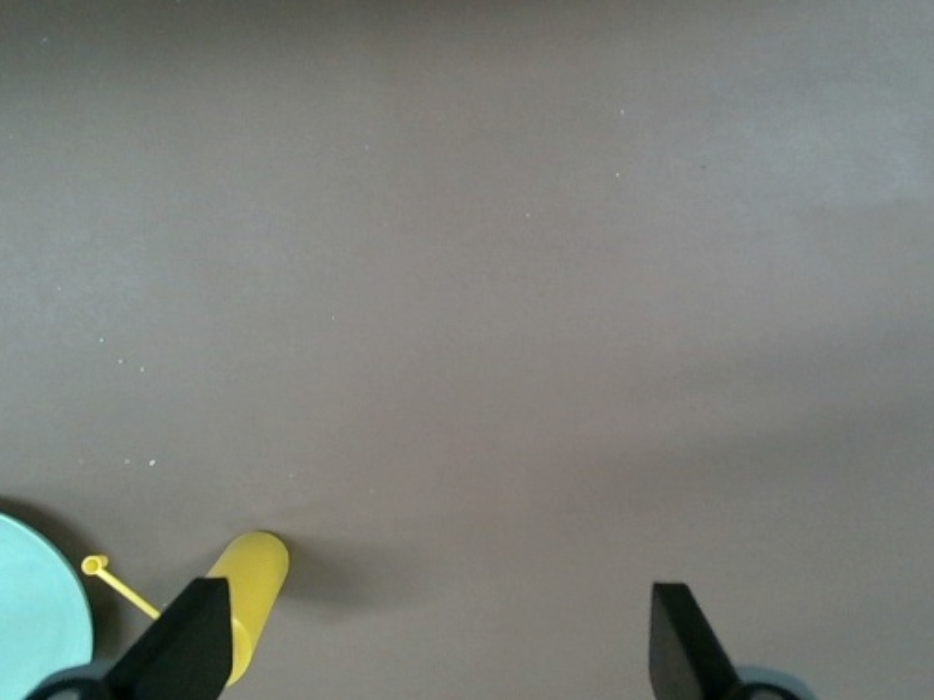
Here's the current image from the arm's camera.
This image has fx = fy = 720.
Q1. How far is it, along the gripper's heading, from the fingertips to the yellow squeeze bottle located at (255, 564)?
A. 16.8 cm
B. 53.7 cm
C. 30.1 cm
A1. C. 30.1 cm

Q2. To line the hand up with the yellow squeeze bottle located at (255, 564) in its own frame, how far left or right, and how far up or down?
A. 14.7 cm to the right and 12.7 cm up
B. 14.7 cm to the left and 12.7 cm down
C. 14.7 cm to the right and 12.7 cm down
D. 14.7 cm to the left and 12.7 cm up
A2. B. 14.7 cm to the left and 12.7 cm down

